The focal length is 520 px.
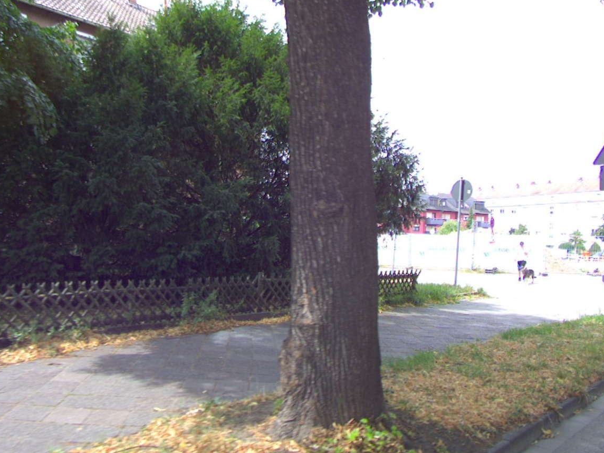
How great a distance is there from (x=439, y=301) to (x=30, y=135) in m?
9.11

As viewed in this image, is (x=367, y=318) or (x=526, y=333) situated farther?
(x=367, y=318)

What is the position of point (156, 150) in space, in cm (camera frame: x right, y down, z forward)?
(-260, -133, 915)

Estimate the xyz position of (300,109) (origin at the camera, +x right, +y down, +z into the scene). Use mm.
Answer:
(-17, -720, 3428)

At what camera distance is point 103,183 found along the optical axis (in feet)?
25.1

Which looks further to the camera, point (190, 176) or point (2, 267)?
point (190, 176)

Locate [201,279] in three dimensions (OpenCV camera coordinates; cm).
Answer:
(-183, 93, 935)

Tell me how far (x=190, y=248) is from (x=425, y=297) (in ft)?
19.8

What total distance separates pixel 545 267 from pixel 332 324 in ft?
76.7

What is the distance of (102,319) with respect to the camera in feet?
20.3

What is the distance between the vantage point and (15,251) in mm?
7364

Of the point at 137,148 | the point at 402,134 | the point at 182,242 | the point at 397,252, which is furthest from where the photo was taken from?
the point at 397,252

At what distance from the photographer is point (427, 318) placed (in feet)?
31.6

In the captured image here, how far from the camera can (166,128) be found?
9.28 m

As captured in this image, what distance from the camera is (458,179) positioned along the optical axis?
15223mm

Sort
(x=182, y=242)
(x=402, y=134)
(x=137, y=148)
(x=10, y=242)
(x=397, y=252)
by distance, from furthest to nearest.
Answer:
(x=397, y=252)
(x=402, y=134)
(x=137, y=148)
(x=182, y=242)
(x=10, y=242)

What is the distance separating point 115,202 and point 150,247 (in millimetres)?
1056

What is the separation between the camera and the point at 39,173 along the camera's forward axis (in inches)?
334

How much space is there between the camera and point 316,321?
8330mm

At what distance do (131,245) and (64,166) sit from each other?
175cm

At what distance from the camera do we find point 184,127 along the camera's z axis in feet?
30.9

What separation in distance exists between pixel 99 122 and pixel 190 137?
2.73m

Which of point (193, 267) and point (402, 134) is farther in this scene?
point (402, 134)
